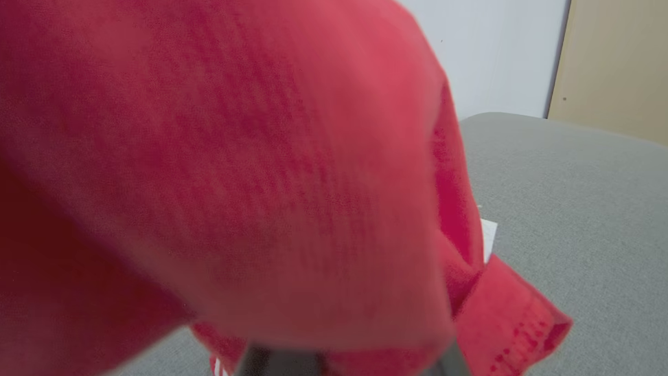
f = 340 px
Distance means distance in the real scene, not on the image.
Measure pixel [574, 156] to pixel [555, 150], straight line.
Best guess: 3.1 centimetres.
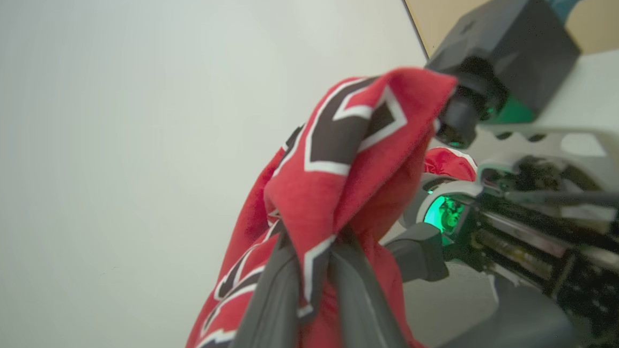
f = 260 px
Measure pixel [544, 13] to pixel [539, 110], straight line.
Best guess: 3.0 centimetres.
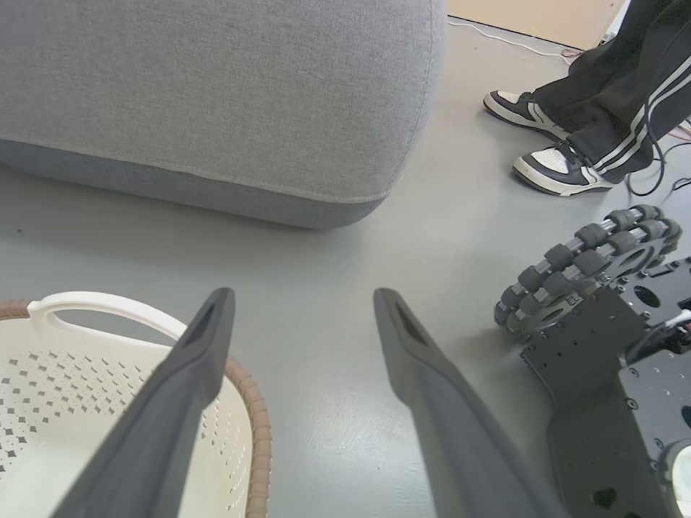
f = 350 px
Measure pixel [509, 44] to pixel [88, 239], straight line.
Best guess: 181.4 centimetres.
